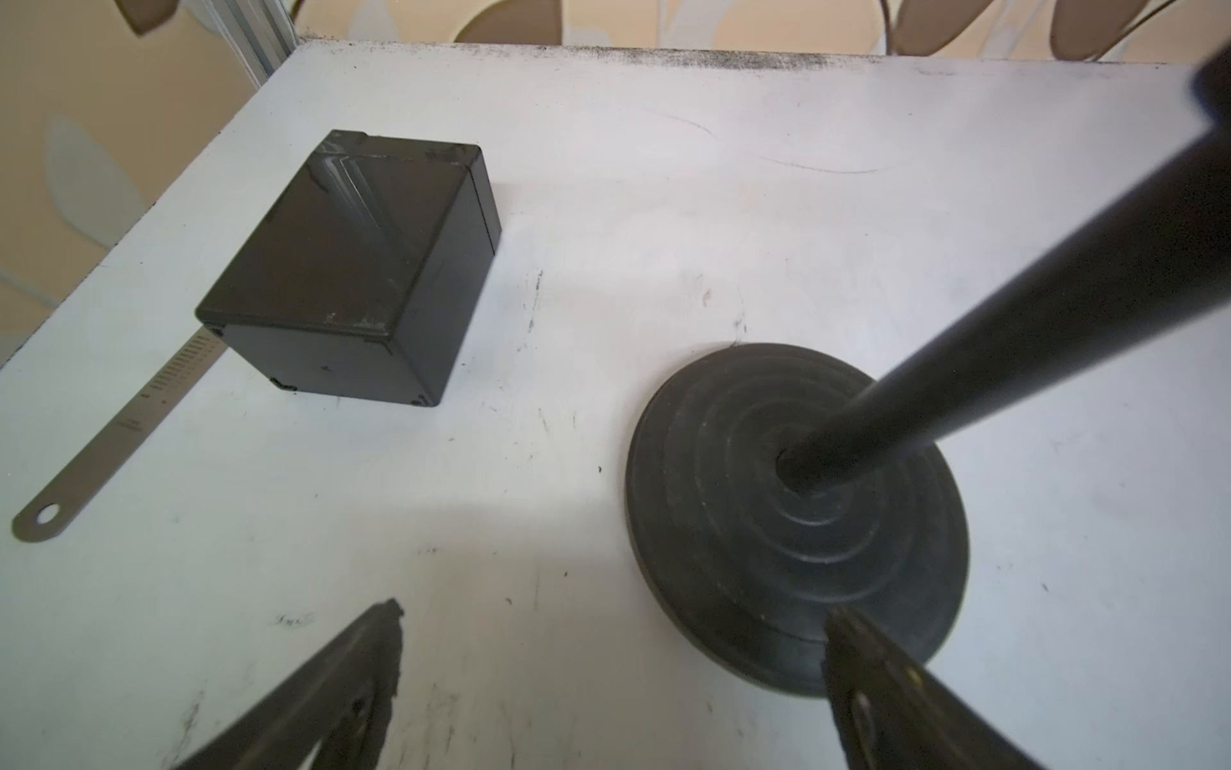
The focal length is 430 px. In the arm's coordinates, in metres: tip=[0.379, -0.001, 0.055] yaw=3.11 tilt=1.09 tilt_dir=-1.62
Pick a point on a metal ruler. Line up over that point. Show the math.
Metal ruler: at (115, 445)
Where the gripper would land: (611, 651)
Offset right in the picture ~ -0.192 m
Offset up in the picture ~ 0.066 m
Picture right, in the arm's axes = (cos(yaw), sin(yaw)) = (cos(3.11), sin(3.11)) = (-1.000, 0.032)
Picture up, in the arm's axes = (-sin(yaw), cos(yaw)) = (-0.032, -1.000)
Move = offset right * picture right + offset up * picture up = -0.192 * (-1.000, 0.032) + 0.066 * (-0.032, -1.000) = (0.190, -0.072) m
Target = tip + move = (0.379, -0.001) + (0.190, -0.072) = (0.569, -0.073) m
Distance to move = sqrt(0.190**2 + (-0.072)**2) = 0.203 m
Lined up already (within 0.02 m)? 0.203 >= 0.02, so no
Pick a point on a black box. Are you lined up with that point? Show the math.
Black box: at (352, 267)
Where the gripper would land: (611, 651)
Offset right in the picture ~ -0.093 m
Offset up in the picture ~ 0.108 m
Picture right, in the arm's axes = (cos(yaw), sin(yaw)) = (cos(3.11), sin(3.11)) = (-1.000, 0.032)
Picture up, in the arm's axes = (-sin(yaw), cos(yaw)) = (-0.032, -1.000)
Move = offset right * picture right + offset up * picture up = -0.093 * (-1.000, 0.032) + 0.108 * (-0.032, -1.000) = (0.090, -0.111) m
Target = tip + move = (0.379, -0.001) + (0.090, -0.111) = (0.469, -0.112) m
Distance to move = sqrt(0.090**2 + (-0.111)**2) = 0.143 m
Lined up (within 0.02 m)? 0.143 >= 0.02, so no
